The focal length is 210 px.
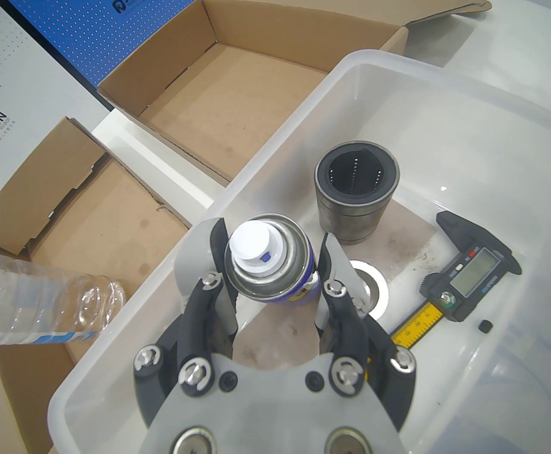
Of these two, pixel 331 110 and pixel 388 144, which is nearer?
pixel 331 110

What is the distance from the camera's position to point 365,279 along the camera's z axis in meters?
0.165

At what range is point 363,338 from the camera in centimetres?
7.0

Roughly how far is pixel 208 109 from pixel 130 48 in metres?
2.156

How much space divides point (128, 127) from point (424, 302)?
1.492 feet

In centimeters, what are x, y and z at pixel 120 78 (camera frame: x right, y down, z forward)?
(-21.6, -22.5, 27.4)

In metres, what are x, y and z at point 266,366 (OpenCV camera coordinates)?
(-0.004, 0.107, 0.167)

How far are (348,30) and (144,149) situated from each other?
29.8 cm

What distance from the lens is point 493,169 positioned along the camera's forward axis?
0.125 m

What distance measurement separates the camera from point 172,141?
284 mm

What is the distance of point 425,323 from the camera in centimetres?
14.5

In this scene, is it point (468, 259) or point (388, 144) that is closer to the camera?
point (468, 259)

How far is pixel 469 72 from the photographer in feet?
0.703

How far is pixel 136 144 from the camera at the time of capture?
304 millimetres

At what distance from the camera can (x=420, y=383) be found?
0.140 metres

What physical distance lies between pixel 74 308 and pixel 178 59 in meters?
0.378

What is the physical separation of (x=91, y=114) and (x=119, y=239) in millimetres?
2186

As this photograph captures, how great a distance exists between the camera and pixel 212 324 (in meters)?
0.080

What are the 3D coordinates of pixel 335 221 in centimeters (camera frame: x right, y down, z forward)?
(4.5, -1.1, 14.7)

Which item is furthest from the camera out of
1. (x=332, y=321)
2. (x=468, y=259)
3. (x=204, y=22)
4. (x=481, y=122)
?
(x=204, y=22)

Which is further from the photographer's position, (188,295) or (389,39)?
(389,39)

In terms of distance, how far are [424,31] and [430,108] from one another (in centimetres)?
25.9

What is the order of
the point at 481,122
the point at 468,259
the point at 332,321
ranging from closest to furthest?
the point at 332,321 → the point at 481,122 → the point at 468,259
